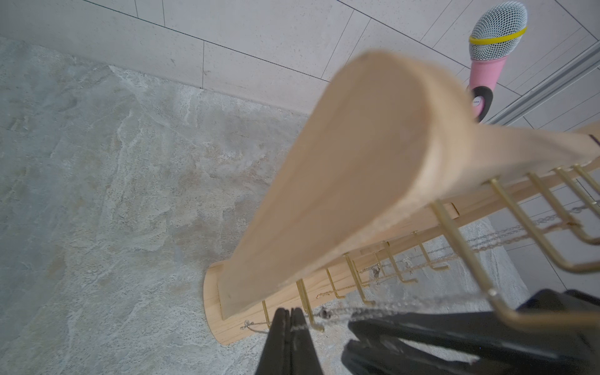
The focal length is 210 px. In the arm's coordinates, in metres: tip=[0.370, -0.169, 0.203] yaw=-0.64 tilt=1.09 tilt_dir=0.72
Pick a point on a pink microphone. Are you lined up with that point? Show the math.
Pink microphone: at (501, 26)
Going straight down, the gripper lands at: (232, 332)
Gap right in the picture ≈ 0.221 m
Gap up in the picture ≈ 0.269 m
Picture right, in the arm's axes = (cos(yaw), sin(yaw)) = (cos(-0.64), sin(-0.64)) = (0.802, -0.597)
Picture up, in the arm's axes = (-sin(yaw), cos(yaw)) = (0.597, 0.802)
Move = gap right × picture right + gap up × picture up = 0.221 × (0.802, -0.597) + 0.269 × (0.597, 0.802) = (0.338, 0.084) m
New position = tip + move = (0.370, -0.169) + (0.338, 0.084) = (0.708, -0.085) m
Length of the move = √(0.338² + 0.084²) = 0.348 m
Lined up (within 0.02 m)? 0.348 ≥ 0.02, so no
